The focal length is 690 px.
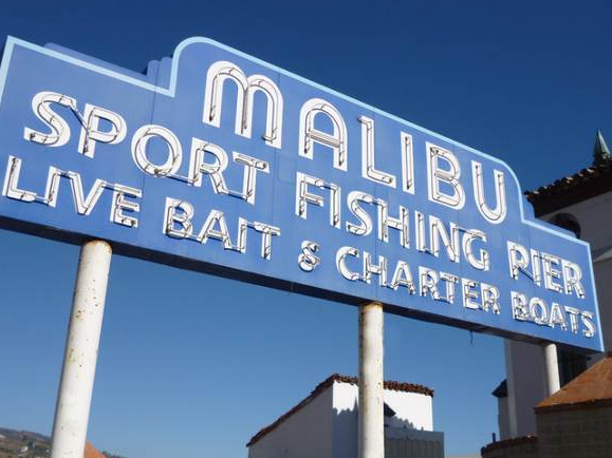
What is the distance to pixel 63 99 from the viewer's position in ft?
36.3

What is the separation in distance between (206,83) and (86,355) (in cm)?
544

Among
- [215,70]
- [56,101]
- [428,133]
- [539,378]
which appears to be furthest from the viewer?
[539,378]

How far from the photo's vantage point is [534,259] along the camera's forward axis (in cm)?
1703

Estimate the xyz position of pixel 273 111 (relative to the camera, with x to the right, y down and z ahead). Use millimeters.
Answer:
(-641, -2309, 13577)

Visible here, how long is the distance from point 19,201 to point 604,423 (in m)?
9.78

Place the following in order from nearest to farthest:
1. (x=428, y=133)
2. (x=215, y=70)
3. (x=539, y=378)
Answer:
(x=215, y=70), (x=428, y=133), (x=539, y=378)

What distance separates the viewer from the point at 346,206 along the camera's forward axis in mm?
13909

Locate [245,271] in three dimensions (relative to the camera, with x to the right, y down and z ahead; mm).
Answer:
(-1045, 742, 12060)

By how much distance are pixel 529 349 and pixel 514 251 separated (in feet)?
21.8

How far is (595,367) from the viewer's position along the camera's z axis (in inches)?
496

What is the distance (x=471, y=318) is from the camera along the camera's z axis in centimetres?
1501

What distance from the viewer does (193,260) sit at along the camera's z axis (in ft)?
37.9

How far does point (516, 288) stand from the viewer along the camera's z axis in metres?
16.2

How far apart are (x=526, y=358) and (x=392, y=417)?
528 cm

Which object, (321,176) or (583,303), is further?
(583,303)

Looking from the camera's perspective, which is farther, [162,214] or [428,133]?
[428,133]

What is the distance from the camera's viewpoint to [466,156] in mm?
16764

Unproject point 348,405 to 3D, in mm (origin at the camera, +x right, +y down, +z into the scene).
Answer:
(1124, 4702, 18433)

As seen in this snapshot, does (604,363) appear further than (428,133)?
No

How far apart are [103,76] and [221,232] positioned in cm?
326

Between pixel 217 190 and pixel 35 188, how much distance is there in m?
3.07

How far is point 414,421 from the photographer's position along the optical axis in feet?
65.8
